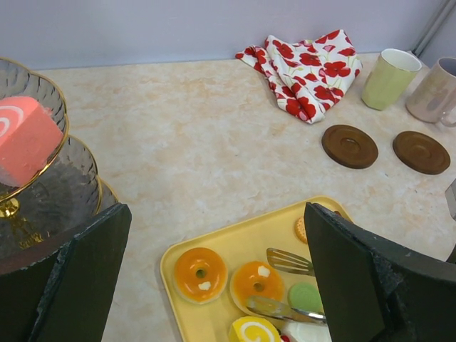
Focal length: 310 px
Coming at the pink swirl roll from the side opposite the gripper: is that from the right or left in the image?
left
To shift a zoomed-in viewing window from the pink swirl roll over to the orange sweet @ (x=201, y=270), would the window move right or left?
right
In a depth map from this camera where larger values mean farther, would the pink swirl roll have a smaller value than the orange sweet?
yes
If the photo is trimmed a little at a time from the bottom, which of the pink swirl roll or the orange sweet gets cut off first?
the orange sweet
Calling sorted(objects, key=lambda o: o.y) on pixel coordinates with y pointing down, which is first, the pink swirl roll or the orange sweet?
the pink swirl roll
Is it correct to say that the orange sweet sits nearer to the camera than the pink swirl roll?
no
